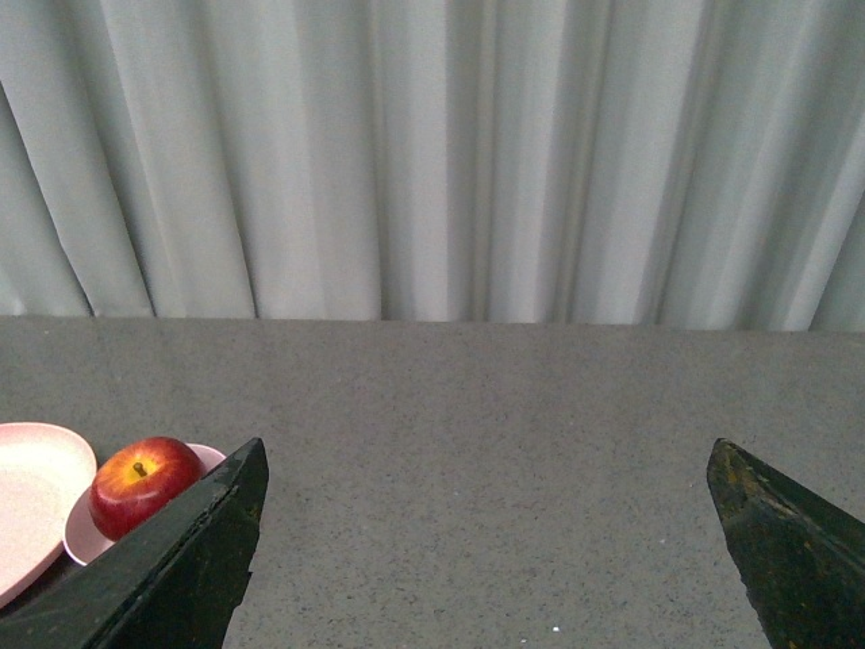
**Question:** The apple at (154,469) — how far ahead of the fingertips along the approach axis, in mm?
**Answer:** ~202 mm

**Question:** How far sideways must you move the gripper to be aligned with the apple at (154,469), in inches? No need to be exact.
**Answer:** left by 8 in

